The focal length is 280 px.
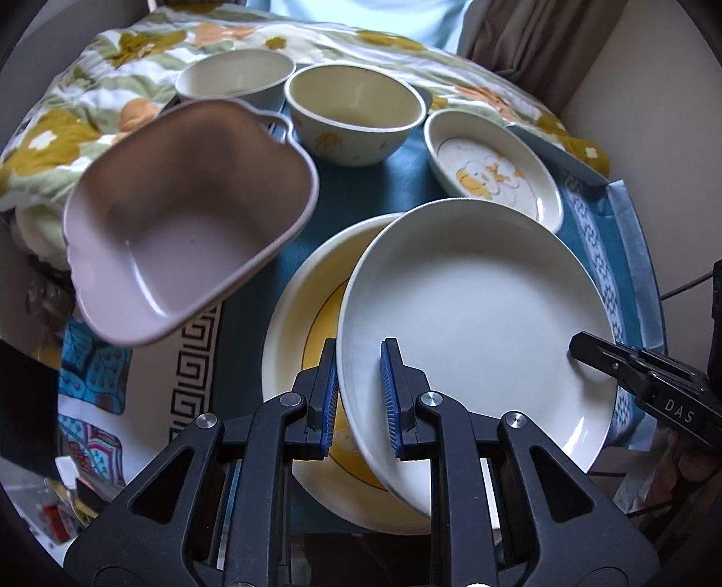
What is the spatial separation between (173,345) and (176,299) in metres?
0.030

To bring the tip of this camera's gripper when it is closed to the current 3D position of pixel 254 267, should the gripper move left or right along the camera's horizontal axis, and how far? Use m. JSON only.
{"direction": "left", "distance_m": 0.045}

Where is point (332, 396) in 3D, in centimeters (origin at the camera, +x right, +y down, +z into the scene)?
(-1.0, 4.2, 9.0)

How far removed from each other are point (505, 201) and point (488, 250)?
0.131 metres

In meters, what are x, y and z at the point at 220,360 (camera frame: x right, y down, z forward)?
(-0.084, 0.051, 0.145)

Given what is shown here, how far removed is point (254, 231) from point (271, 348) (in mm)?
91

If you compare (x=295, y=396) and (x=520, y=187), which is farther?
(x=520, y=187)

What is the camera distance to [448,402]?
0.250 ft

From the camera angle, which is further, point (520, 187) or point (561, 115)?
point (561, 115)

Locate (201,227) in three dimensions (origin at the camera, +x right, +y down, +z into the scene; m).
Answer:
(-0.114, -0.034, 0.173)

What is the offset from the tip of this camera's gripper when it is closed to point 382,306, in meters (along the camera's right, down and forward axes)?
(0.011, -0.020, 0.004)

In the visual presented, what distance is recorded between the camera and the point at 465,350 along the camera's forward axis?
0.142 meters

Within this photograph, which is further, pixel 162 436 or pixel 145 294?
pixel 145 294

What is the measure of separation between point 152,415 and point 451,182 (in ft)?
0.896

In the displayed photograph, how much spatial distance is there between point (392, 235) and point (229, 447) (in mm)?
113

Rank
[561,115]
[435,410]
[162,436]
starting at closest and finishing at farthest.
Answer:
[435,410]
[162,436]
[561,115]

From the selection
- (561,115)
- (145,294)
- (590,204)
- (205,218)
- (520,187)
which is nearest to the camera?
(145,294)

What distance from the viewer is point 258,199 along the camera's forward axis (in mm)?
173

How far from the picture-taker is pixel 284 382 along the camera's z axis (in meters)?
0.124

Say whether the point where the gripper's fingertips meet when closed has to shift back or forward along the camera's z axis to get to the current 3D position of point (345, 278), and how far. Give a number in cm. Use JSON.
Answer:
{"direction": "forward", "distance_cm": 4.3}

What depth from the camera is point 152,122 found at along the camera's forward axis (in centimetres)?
12.9

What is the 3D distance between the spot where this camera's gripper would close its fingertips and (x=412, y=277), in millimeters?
46

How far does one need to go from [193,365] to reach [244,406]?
4.1cm

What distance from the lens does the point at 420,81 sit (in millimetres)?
666

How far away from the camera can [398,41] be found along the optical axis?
0.737 m

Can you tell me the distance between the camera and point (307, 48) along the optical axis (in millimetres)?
615

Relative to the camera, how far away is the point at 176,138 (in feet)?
0.495
